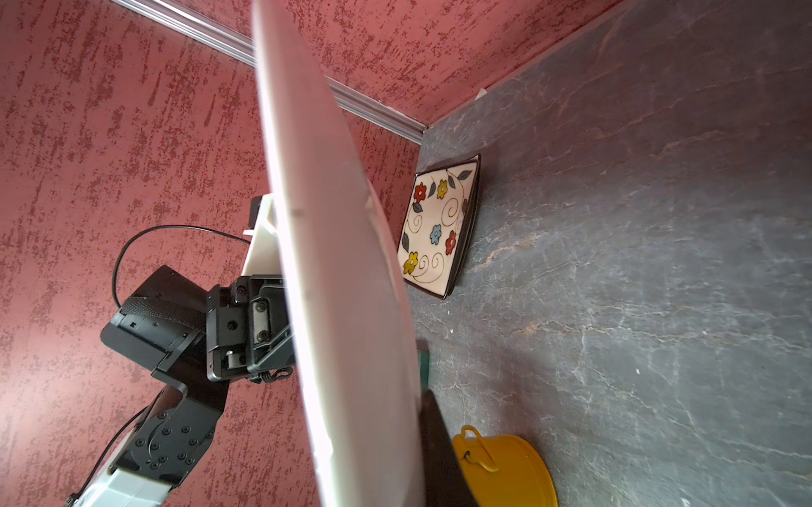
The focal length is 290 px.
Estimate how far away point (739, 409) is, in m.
0.186
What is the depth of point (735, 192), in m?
0.208
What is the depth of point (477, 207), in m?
0.460
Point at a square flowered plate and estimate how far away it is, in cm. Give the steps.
Location: (441, 213)
Endpoints: (421, 289), (453, 165)
Apparent span = √((453 − 421)² + (289 − 165)²) = 128 px
Actual span ≈ 21.3 cm
Depth = focal length × actual span ÷ apparent span = 290 × 21.3 ÷ 128 = 48.3 cm
